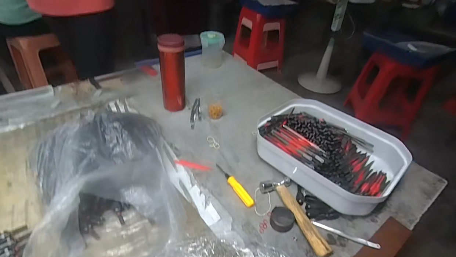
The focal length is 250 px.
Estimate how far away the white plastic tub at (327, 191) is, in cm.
53.3
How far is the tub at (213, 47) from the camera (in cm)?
86.2
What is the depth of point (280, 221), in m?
0.411
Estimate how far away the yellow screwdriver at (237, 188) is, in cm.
49.0
